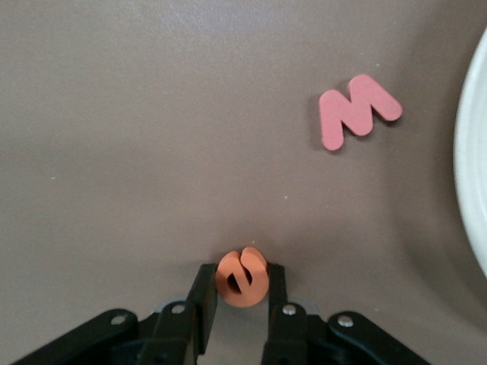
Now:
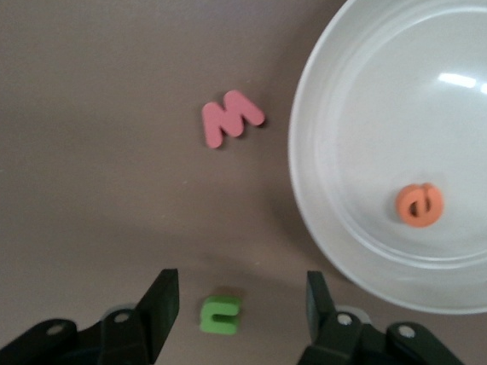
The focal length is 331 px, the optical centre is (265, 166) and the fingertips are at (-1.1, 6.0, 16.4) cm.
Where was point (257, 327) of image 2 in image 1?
out of view
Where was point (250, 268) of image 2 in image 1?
[365, 312]
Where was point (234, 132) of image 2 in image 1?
[360, 129]
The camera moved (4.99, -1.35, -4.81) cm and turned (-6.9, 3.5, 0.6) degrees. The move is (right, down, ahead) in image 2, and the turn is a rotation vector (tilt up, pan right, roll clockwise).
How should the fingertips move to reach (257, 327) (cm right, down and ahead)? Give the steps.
Same point in image 1: out of view, so can't triangulate
Estimated depth ≈ 22.2 cm
Right of the camera = (x - centre x) · depth / focal length = (257 - 265) · 22.2 / 331 = -0.5 cm
Down from the camera = (y - centre y) · depth / focal length = (327 - 166) · 22.2 / 331 = 10.8 cm
From the fingertips = (right, down, depth) - fingertips = (-0.5, 10.8, 22.2) - (-1.1, 6.0, 16.4) = (0.6, 4.8, 5.8) cm
Would closing now pinch that exact spot? no
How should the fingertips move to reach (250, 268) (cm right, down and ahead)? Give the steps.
Same point in image 1: (365, 312)
Lens distortion: small
Corrected for the turn = (365, 312) rotated by (6.9, -3.5, -0.6) degrees = (341, 264)
Shift in x = 341 - 250 = 91 px
Pixels from centre = 341 - 265 = 76 px
Depth = (focal length · move right - pixels from centre · move ahead) / shift = (331 · 4.99 - 76 · (-4.81)) / 91 = (1651.69 - (-365.56)) / 91 = 2017.25 / 91 = 22.2 cm
Right of the camera = (x - centre x) · depth / focal length = (250 - 265) · 22.2 / 331 = -1.0 cm
Down from the camera = (y - centre y) · depth / focal length = (268 - 166) · 22.2 / 331 = 6.8 cm
From the fingertips = (right, down, depth) - fingertips = (-1.0, 6.8, 22.2) - (-1.1, 6.0, 16.4) = (0.1, 0.8, 5.8) cm
Would closing now pinch that exact spot? no
